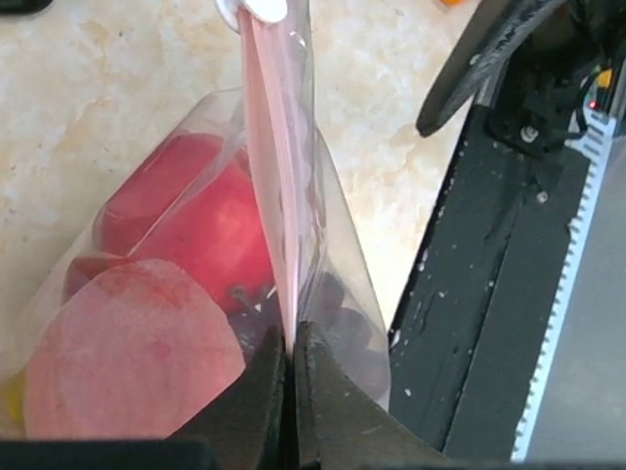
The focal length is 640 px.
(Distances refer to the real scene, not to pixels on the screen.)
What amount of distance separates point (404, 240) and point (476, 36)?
1.082 ft

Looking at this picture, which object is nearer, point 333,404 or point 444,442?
point 333,404

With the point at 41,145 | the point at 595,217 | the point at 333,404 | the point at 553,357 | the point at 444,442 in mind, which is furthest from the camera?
the point at 595,217

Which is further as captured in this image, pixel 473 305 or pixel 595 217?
pixel 595 217

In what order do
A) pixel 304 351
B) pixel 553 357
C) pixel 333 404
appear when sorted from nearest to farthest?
1. pixel 333 404
2. pixel 304 351
3. pixel 553 357

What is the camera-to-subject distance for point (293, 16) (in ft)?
0.472

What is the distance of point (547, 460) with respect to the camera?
0.476 m

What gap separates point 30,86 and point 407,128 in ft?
0.904

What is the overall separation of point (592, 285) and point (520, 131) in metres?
0.139

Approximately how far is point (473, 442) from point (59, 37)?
1.334ft

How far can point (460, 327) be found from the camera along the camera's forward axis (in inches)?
18.84

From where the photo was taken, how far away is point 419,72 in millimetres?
520

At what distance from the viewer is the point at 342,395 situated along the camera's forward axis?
0.098 meters

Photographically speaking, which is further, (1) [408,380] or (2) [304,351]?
(1) [408,380]

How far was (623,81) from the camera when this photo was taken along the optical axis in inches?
22.87

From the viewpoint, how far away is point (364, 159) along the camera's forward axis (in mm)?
487

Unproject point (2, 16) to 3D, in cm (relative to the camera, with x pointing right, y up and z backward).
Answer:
(-20.8, 14.5, -42.1)

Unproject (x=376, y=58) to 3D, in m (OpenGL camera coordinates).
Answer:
(0.049, 0.140, -0.511)

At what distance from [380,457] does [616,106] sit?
1.899 feet

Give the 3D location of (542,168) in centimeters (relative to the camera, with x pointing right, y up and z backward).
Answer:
(18.8, 5.4, -53.0)

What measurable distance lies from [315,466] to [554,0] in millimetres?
128

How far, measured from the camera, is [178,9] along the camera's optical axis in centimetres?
46.4

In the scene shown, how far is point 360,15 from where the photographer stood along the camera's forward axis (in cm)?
51.4
